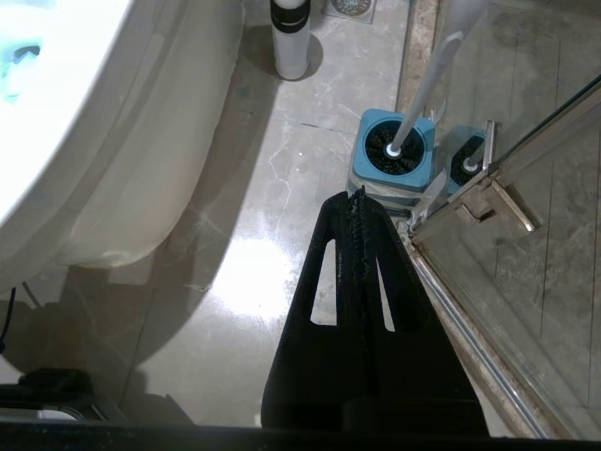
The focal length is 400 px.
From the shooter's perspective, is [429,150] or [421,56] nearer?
[429,150]

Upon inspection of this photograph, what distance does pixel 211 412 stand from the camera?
0.609 meters

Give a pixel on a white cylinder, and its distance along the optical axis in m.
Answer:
(291, 37), 0.630 m

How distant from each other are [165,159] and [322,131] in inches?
11.47

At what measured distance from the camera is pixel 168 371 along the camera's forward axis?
62.3 centimetres

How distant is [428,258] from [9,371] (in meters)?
0.658

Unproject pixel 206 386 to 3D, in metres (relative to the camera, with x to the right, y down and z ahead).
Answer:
(-0.144, 0.246, 0.618)

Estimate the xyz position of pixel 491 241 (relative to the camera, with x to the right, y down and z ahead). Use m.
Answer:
(0.198, 0.016, 0.410)

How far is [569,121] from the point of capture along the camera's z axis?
251 mm

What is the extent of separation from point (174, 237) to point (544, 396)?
23.36 inches

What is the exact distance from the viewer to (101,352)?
0.629 metres

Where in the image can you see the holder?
(394, 151)

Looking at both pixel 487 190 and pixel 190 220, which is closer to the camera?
pixel 487 190

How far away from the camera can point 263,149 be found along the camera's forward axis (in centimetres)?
71.0

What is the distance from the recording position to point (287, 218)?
0.684 m

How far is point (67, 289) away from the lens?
653 millimetres

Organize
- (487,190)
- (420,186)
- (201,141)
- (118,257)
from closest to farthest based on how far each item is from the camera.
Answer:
(487,190) < (420,186) < (118,257) < (201,141)

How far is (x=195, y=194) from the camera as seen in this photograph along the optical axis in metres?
0.687

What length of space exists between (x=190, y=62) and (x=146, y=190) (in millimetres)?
173
